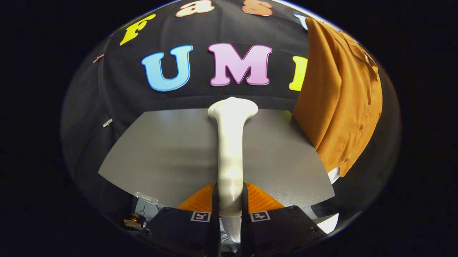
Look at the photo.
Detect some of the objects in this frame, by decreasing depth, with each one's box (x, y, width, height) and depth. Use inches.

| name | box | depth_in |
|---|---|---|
| pink letter M | [208, 43, 64, 43] | 20.2 |
| blue letter U | [141, 45, 52, 46] | 19.9 |

